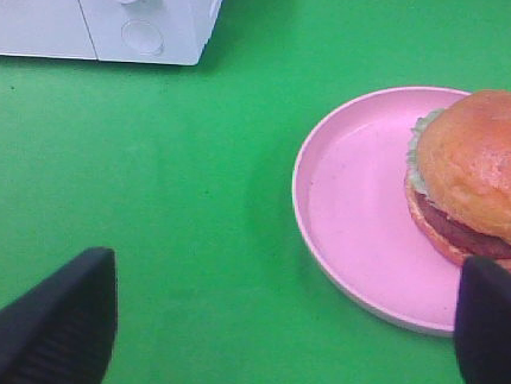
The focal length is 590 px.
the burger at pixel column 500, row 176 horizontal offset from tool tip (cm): right: 12.4
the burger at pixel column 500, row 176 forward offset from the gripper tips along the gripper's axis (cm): 20.8
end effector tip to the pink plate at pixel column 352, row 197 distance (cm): 32.6
